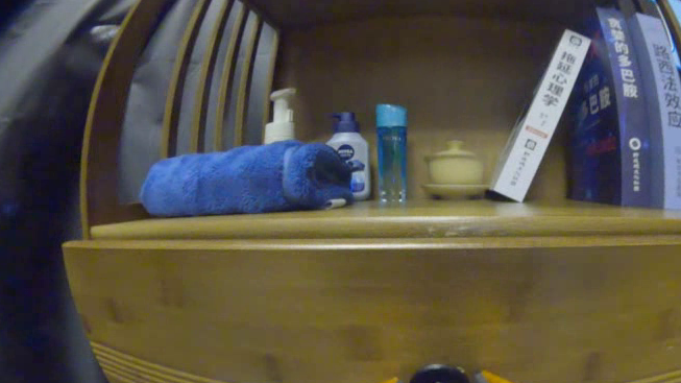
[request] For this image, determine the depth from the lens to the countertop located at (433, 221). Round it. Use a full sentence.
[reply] The distance from the camera to the countertop located at (433, 221) is 15 centimeters.
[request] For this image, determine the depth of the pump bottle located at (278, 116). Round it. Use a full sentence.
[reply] The distance from the camera to the pump bottle located at (278, 116) is 48 centimeters.
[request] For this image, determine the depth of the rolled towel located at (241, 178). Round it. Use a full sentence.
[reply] The distance from the camera to the rolled towel located at (241, 178) is 25 centimeters.
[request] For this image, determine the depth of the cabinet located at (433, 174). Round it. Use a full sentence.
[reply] The distance from the camera to the cabinet located at (433, 174) is 40 centimeters.
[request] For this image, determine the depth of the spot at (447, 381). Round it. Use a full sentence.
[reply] The distance from the camera to the spot at (447, 381) is 12 centimeters.
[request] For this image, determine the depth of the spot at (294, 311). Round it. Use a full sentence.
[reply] The distance from the camera to the spot at (294, 311) is 15 centimeters.
